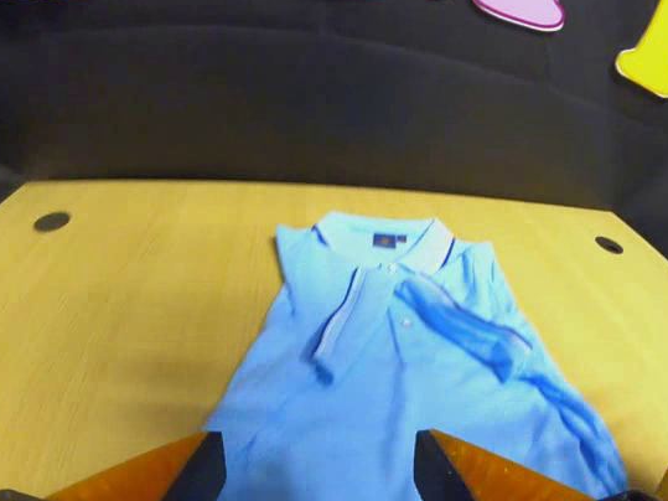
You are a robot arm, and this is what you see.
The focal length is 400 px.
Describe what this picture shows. A light blue polo shirt lies on a wooden table with its sleeves folded in over the front, with a black surface behind it and two gripper fingers at the bottom edge.
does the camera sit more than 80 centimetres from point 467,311 nope
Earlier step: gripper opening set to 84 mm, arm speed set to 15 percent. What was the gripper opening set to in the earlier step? 84 mm
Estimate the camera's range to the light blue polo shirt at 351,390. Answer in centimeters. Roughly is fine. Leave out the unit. 27
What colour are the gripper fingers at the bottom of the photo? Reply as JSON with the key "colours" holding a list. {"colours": ["orange", "black"]}
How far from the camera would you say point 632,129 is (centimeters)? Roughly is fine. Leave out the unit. 51
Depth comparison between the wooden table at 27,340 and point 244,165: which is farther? point 244,165
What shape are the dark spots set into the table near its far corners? They are round, looking like ovals from this angle.
